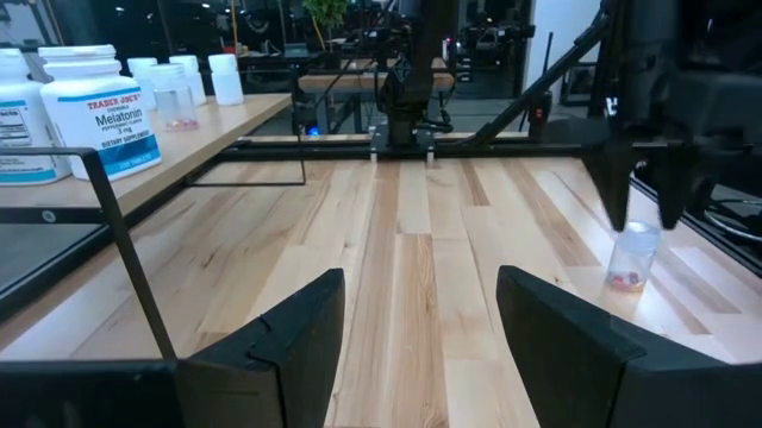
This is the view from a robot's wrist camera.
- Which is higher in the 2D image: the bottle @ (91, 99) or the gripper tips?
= the bottle @ (91, 99)
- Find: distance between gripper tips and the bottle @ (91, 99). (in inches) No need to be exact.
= 10
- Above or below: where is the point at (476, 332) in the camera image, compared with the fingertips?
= below
